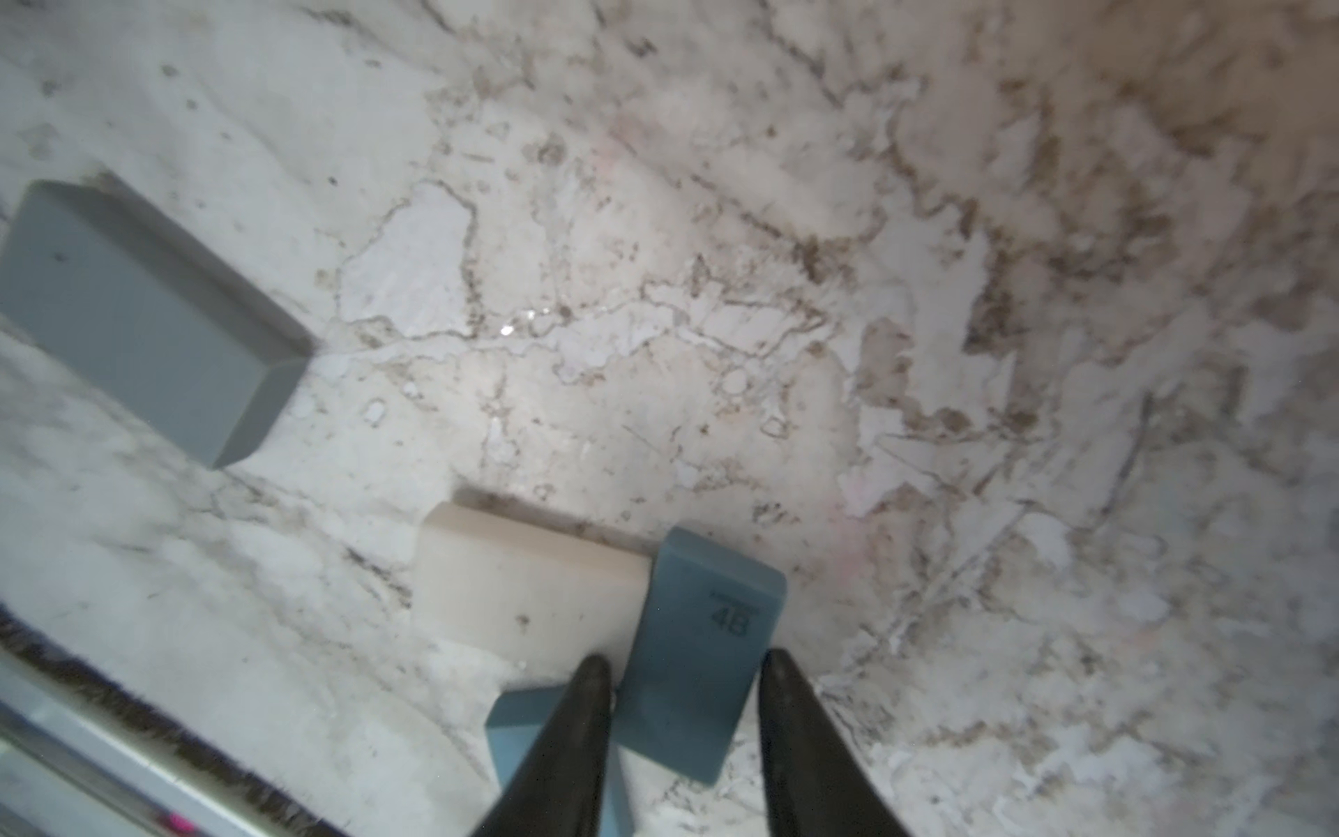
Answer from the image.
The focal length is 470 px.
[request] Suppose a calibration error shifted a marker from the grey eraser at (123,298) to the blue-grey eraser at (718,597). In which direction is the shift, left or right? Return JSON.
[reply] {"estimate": "right"}
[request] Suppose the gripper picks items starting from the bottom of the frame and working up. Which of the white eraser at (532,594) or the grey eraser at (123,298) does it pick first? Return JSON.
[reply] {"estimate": "the white eraser"}
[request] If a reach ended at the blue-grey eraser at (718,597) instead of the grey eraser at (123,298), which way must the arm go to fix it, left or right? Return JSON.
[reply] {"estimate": "left"}
